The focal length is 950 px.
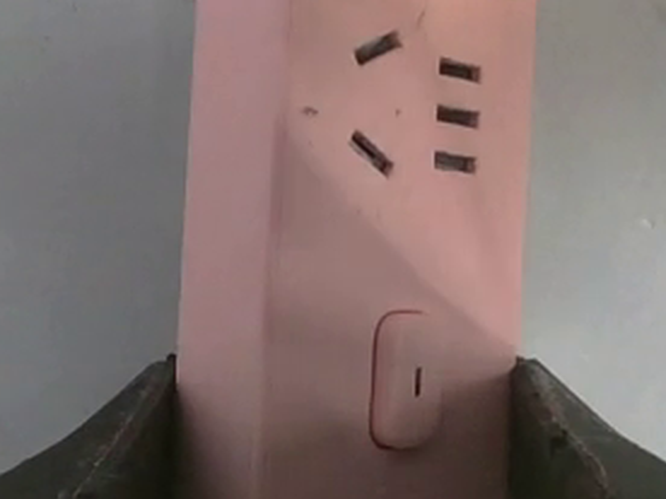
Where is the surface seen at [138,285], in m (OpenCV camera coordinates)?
(-0.032, 0.006, 0.153)

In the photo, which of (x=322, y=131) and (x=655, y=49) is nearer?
(x=322, y=131)

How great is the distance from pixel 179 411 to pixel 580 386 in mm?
71

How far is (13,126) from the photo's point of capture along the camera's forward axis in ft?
0.498

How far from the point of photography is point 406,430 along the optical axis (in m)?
0.123

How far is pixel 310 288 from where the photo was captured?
0.117 m

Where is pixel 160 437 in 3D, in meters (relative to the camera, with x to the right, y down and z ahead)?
(-0.023, 0.025, 0.125)

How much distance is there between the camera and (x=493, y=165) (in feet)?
0.432

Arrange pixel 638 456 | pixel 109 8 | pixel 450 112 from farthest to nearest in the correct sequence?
pixel 109 8 → pixel 450 112 → pixel 638 456

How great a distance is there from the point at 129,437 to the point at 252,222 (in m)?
0.030

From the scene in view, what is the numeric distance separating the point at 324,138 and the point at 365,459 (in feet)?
0.136

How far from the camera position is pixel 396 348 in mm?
122

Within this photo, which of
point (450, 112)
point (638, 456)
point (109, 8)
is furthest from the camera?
point (109, 8)

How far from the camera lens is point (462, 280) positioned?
129mm

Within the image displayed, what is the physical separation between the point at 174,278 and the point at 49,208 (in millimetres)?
23

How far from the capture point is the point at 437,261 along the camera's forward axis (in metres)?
0.127

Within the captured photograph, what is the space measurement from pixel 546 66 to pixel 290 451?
8.4 cm

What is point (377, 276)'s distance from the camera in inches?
4.79

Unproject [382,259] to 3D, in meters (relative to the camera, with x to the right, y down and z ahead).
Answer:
(0.006, 0.001, 0.122)

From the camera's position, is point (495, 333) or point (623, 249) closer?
point (495, 333)

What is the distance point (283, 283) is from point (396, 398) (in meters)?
0.022

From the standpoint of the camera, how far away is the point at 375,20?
12.1 centimetres

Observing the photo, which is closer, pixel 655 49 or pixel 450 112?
pixel 450 112
